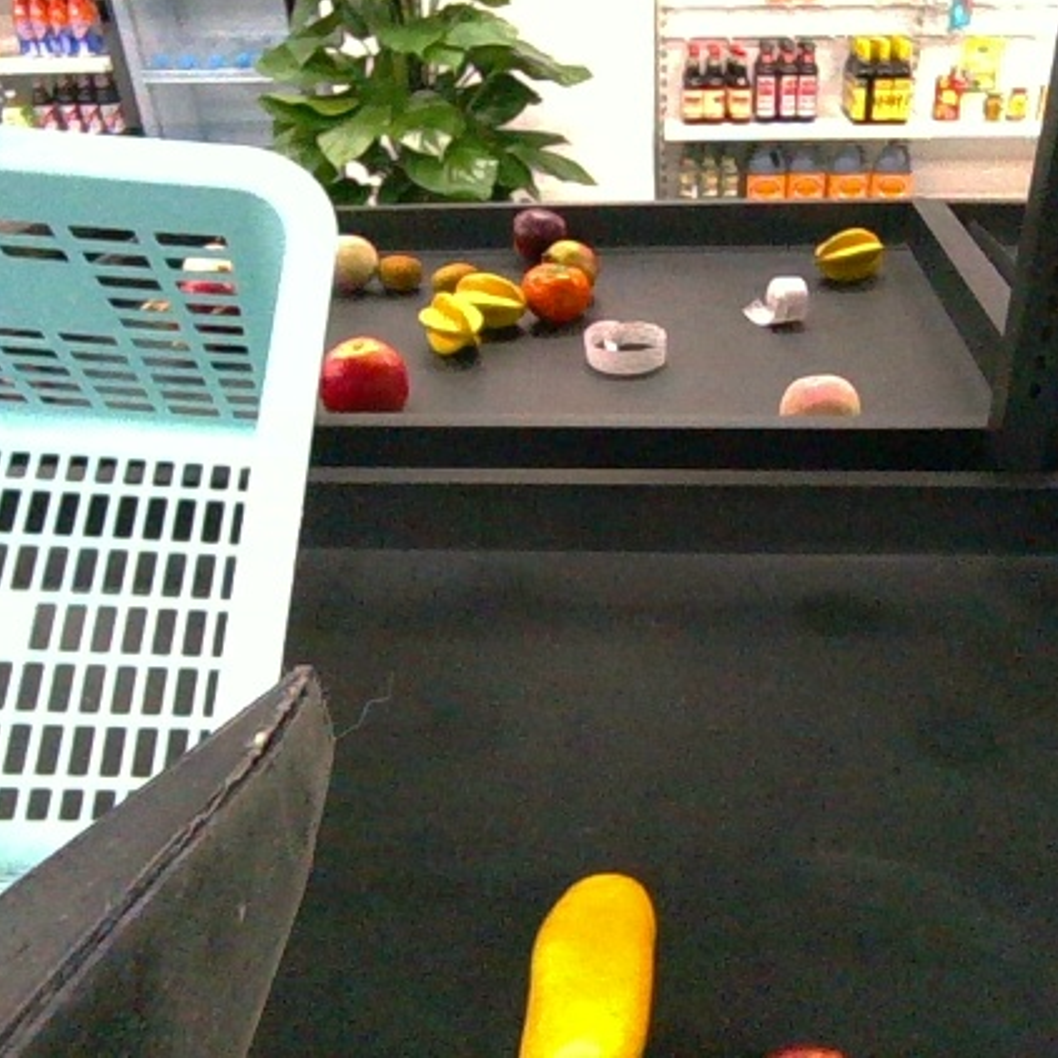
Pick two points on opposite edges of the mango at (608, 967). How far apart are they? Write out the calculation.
True size ≈ 6.3 cm
Edges: (531, 962), (656, 971)
Size in the image = √((656 - 531)² + (971 - 962)²) = 125 px
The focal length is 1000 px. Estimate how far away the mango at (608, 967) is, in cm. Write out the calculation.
Distance = focal length · true size / size in the image = 1000 · 6.3 / 125 = 50.4 cm
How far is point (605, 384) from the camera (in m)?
1.118
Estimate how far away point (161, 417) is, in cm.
47.2
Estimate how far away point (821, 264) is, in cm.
135.6
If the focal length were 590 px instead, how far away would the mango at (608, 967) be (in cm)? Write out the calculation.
Distance = focal length · true size / size in the image = 590 · 6.3 / 125 = 29.7 cm
